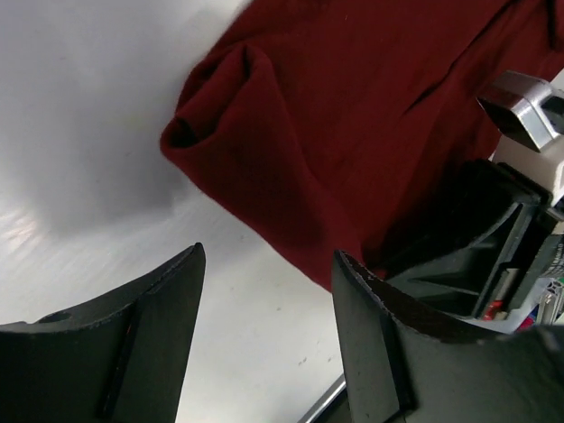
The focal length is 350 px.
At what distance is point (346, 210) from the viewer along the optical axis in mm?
231

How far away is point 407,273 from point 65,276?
20.6 centimetres

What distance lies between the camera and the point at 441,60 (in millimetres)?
217

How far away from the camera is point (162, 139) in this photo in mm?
142

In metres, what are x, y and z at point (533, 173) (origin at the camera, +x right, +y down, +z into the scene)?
(0.161, -0.024, 0.224)

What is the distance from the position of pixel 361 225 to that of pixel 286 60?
0.430 feet

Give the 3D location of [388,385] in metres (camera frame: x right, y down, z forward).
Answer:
(0.021, 0.035, 0.070)

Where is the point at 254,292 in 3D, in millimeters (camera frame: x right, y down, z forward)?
(-18, 52, 227)

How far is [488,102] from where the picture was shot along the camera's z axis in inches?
8.87

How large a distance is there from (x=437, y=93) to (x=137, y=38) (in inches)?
7.26

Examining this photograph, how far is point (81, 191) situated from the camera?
0.139m

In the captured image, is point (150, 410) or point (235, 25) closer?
point (150, 410)

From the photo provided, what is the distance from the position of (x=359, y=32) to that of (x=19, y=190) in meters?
0.162

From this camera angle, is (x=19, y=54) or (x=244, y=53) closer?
(x=19, y=54)

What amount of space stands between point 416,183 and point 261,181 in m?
0.150

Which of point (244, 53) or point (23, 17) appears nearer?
point (23, 17)

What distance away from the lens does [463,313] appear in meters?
0.256

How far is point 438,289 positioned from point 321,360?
0.434 feet

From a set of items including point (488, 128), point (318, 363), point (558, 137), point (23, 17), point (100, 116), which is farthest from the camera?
point (318, 363)

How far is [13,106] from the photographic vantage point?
0.115 metres

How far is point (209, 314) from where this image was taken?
8.39 inches

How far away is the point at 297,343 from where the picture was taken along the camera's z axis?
0.287 metres

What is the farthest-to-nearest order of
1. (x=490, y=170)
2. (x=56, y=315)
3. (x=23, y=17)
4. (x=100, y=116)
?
1. (x=490, y=170)
2. (x=100, y=116)
3. (x=23, y=17)
4. (x=56, y=315)
